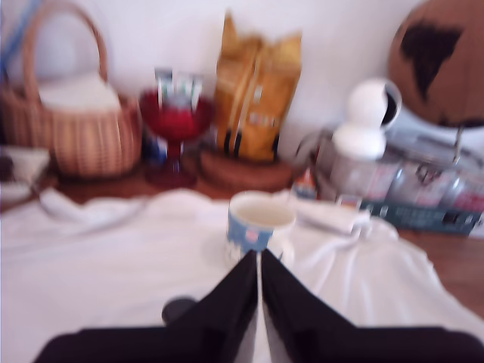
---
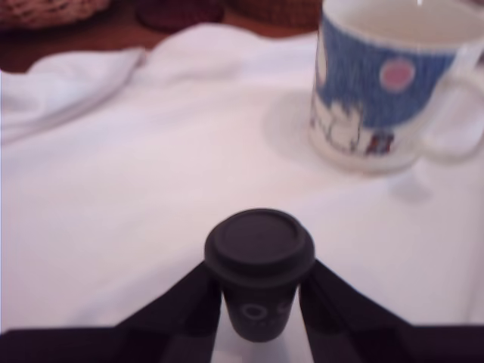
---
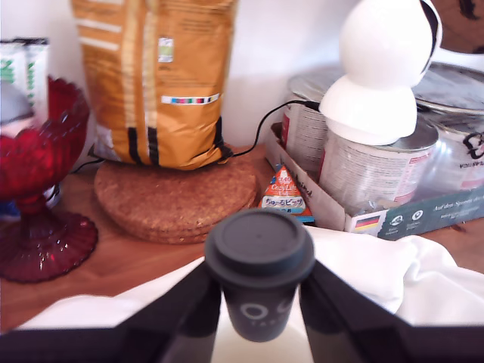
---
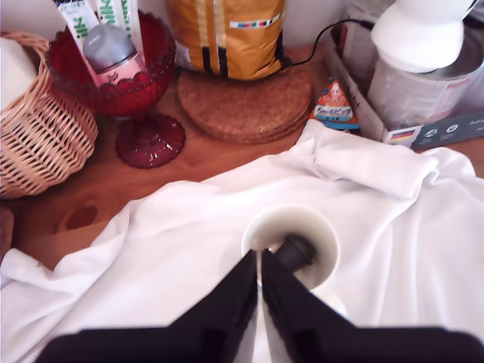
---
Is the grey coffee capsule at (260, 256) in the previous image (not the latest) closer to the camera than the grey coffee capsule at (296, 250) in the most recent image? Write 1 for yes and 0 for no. 1
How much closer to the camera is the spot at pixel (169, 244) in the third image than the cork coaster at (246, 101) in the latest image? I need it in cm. 12 cm
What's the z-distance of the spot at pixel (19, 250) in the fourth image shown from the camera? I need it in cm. 38 cm
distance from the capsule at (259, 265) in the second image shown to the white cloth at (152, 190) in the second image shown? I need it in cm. 11 cm
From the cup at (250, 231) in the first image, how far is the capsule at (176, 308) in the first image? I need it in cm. 11 cm
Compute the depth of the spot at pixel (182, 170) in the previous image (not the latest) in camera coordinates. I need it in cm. 40 cm
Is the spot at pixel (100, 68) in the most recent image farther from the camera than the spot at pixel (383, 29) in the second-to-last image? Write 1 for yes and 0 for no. 1
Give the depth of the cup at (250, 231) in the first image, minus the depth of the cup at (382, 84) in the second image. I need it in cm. 21 cm
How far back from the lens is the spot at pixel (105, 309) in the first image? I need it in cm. 32 cm
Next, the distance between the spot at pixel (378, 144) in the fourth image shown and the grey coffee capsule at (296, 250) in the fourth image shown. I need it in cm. 17 cm
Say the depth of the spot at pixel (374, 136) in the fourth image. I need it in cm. 42 cm
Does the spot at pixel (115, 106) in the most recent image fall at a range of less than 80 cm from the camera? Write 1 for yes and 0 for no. 1
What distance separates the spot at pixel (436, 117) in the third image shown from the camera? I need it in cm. 33 cm
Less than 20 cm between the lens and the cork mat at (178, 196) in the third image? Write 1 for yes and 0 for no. 0
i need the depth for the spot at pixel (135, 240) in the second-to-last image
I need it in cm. 34 cm
